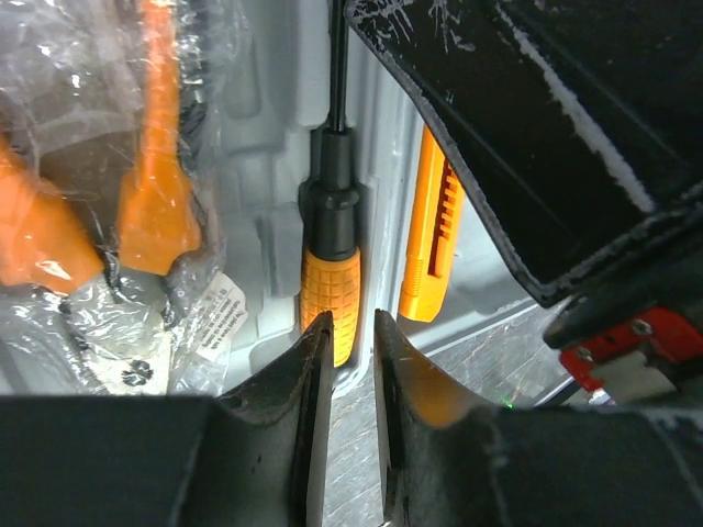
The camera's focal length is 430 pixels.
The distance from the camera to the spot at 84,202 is 93 millimeters.
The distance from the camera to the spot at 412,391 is 79 millimeters.
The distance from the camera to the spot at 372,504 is 323 millimeters.
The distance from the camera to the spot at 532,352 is 348 millimeters.
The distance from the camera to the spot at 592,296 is 72 millimeters.
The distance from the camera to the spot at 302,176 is 136 millimeters.
